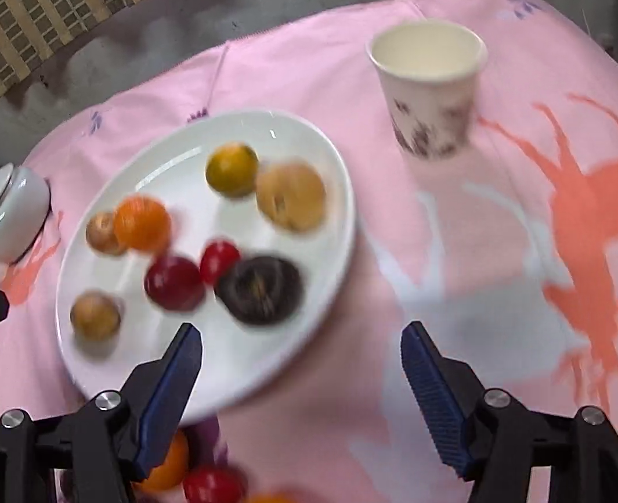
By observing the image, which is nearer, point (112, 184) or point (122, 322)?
point (122, 322)

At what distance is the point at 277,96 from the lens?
0.323 m

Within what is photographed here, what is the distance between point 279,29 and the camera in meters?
0.395

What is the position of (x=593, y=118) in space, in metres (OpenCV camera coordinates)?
(0.216, -0.097, 0.192)

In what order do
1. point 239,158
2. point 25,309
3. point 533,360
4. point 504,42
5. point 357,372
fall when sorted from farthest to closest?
point 25,309
point 504,42
point 239,158
point 357,372
point 533,360

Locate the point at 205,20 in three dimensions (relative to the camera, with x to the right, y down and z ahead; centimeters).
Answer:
(-26.6, -59.2, 75.1)

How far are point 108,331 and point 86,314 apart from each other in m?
0.022

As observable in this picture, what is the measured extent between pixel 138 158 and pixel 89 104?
887 millimetres

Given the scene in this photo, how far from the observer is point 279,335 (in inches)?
7.80

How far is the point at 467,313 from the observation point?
17.9cm

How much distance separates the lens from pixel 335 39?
13.55 inches

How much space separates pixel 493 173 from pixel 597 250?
8.7cm

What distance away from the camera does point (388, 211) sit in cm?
22.8

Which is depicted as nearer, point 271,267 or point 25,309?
point 271,267

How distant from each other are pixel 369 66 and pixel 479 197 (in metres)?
0.176

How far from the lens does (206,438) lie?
0.188 m

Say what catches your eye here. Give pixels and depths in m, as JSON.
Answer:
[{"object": "tan round fruit", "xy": [291, 197], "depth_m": 0.219}, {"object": "white plate", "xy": [169, 154], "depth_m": 0.307}, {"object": "lidded pale ceramic jar", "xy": [10, 212], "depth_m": 0.322}, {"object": "paper cup", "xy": [430, 87], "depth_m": 0.169}]

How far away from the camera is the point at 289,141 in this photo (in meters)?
0.265
